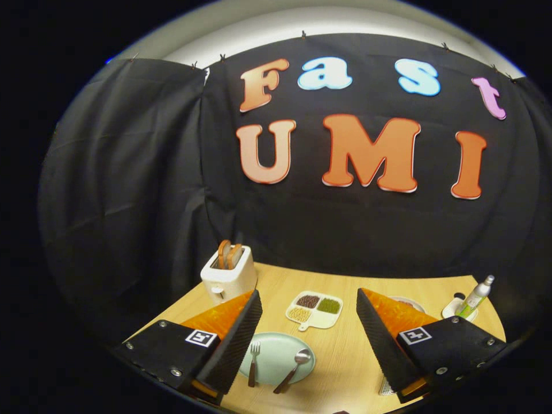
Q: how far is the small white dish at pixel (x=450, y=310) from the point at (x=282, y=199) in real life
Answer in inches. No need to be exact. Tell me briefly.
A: approx 33 in
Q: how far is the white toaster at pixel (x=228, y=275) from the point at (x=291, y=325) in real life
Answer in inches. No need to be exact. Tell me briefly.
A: approx 10 in
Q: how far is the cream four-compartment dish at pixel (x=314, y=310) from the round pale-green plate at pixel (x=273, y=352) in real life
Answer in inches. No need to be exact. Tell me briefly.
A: approx 8 in
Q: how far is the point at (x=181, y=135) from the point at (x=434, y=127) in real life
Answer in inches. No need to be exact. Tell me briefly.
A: approx 45 in
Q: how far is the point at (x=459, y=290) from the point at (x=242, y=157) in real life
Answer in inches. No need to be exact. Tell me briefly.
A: approx 46 in
